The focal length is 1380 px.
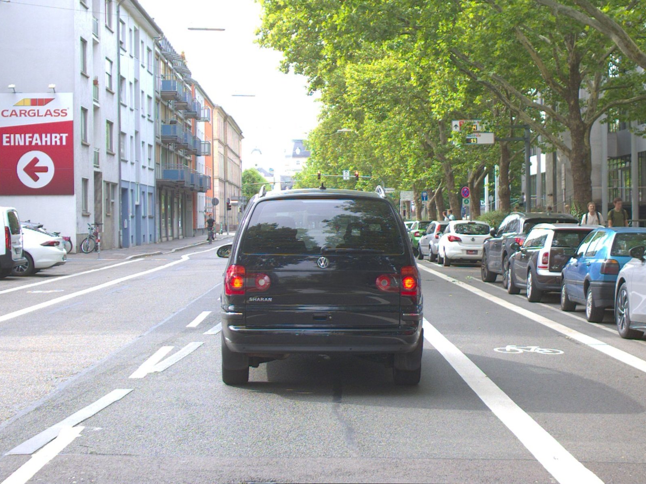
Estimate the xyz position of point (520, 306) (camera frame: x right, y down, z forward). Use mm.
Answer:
(3315, 1082, 23183)

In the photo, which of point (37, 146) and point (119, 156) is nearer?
point (37, 146)

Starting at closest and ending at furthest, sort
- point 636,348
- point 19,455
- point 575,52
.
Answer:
point 19,455
point 636,348
point 575,52

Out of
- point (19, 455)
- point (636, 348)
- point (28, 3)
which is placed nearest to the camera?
point (19, 455)

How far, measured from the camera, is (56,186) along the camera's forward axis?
54823 mm

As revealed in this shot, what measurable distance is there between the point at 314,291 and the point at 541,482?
136 inches

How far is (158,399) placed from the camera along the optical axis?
1135 cm

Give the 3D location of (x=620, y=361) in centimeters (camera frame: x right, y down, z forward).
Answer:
(316, 127, 1469)

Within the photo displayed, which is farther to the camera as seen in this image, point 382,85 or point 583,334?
point 382,85

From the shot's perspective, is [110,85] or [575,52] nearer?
[575,52]

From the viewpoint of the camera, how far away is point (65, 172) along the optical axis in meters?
54.9

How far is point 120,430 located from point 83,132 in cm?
4623

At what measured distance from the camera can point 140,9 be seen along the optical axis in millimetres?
71047

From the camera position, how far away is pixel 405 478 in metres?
8.02

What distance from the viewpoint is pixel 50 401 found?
10977mm

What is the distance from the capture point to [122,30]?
6413 centimetres

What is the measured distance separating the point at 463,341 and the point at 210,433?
7.53 meters

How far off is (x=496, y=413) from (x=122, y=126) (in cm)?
5613

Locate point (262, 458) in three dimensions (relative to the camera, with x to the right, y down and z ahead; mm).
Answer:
(-376, 1334, 8571)

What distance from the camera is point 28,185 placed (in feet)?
180

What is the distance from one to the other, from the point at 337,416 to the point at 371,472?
7.07 ft

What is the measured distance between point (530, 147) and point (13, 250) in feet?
118

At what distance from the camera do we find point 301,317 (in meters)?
11.0
